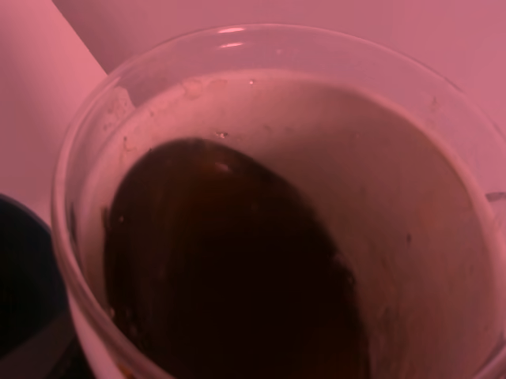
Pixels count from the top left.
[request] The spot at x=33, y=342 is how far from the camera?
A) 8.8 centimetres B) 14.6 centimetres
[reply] A
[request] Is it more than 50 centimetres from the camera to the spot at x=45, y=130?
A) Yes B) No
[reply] B
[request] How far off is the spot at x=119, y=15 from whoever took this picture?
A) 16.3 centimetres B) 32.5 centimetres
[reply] B
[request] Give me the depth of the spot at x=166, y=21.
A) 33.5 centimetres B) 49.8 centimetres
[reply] A
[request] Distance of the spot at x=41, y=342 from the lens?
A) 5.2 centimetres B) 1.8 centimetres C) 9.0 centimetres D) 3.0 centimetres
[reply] C
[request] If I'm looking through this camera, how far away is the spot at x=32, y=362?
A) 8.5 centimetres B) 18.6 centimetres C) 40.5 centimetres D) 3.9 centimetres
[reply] A
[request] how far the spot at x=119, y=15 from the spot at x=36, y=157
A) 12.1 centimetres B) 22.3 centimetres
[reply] A
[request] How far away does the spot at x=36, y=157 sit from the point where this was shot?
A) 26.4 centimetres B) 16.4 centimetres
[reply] A
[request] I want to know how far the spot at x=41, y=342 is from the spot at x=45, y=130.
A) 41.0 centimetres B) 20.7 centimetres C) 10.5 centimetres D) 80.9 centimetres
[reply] B
